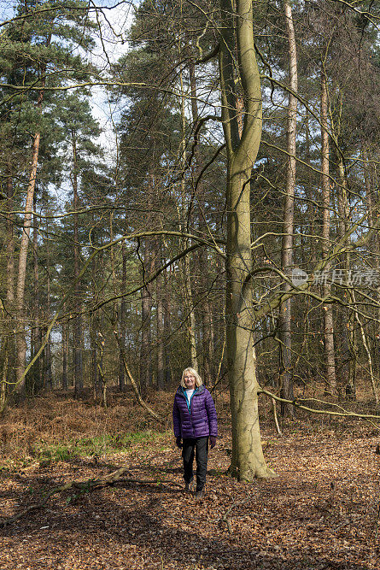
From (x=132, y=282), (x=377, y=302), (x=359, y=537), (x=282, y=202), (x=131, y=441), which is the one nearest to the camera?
(x=359, y=537)

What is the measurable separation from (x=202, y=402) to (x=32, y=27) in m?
5.10

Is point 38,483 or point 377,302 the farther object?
point 38,483

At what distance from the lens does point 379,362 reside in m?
15.4

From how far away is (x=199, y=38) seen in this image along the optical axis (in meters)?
8.01

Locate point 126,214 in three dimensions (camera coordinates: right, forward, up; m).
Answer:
(-1.10, 9.07, 1.23)

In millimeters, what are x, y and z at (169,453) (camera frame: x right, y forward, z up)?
(-386, 9872, -3181)

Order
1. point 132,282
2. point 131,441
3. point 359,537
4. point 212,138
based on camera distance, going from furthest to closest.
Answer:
1. point 131,441
2. point 212,138
3. point 132,282
4. point 359,537

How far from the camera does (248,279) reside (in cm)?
684

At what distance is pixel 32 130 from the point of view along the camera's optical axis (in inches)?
698

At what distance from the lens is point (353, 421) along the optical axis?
12100 millimetres

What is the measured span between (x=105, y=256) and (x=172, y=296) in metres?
6.64

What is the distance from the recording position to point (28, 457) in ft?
33.4

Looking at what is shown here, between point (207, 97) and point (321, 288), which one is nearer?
point (207, 97)

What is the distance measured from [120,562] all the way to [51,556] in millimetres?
765

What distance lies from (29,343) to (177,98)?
10.2 metres

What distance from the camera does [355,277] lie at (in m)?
8.07

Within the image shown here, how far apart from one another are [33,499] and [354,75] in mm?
8709

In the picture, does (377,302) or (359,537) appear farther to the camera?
(377,302)

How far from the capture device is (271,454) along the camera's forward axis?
8.93 metres

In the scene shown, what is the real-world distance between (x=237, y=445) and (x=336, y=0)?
575cm

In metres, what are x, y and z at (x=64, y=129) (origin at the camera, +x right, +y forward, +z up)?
(-5.75, 23.75, 7.12)

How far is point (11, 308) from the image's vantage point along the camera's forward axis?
1289 centimetres
